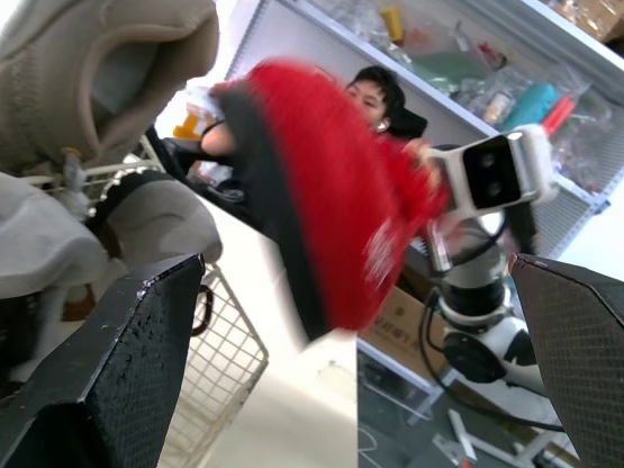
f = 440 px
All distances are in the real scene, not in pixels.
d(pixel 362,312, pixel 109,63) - 0.16m
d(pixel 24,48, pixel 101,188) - 0.08m
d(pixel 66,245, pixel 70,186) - 0.08m
